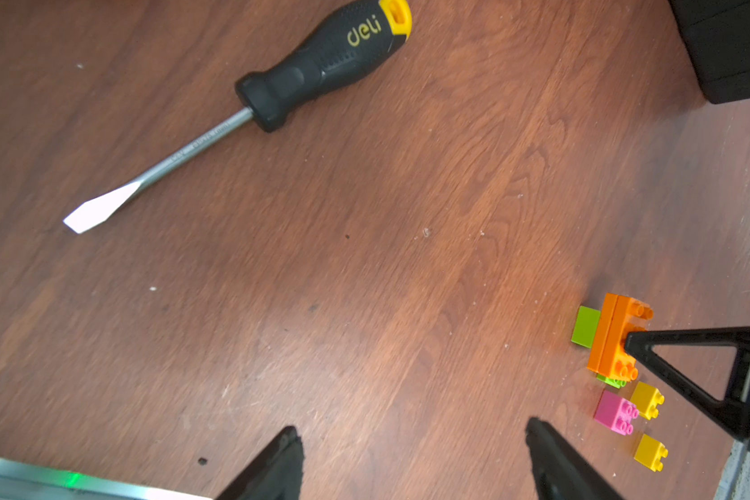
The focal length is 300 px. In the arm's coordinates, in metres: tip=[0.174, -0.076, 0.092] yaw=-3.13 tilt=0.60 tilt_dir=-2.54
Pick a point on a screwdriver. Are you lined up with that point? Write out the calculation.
Screwdriver: pixel (364, 32)
Going straight down, the gripper lands at: (340, 331)
Gap right in the image ≈ 0.010 m
Gap up in the image ≈ 0.138 m
Image right, in the arm's axes = (cos(yaw), sin(yaw)) = (cos(-3.13), sin(-3.13)) = (-1.000, -0.012)
Image up, in the arm's axes = (-sin(yaw), cos(yaw)) = (0.012, -1.000)
Move = gap right · image right + gap up · image up = 0.010 · (-1.000, -0.012) + 0.138 · (0.012, -1.000) = (-0.008, -0.138) m
Goal = tip + move = (0.174, -0.076) + (-0.008, -0.138) = (0.166, -0.214) m
Distance to move = √((-0.008)² + (-0.138)²) = 0.138 m
Lined up (within 0.02 m)? 0.138 ≥ 0.02, so no
